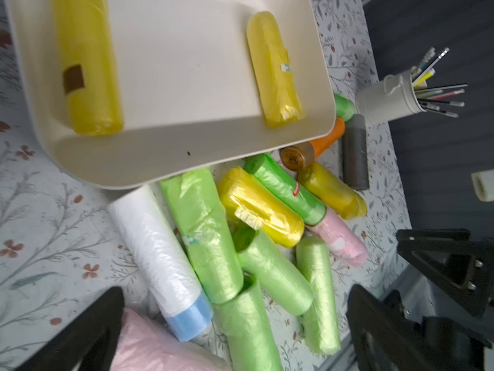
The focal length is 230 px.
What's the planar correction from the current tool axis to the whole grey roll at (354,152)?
242mm to the right and 89mm down
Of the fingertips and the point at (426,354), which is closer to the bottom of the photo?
The point at (426,354)
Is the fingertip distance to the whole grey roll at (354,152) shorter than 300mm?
No
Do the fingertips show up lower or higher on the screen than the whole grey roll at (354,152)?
Lower
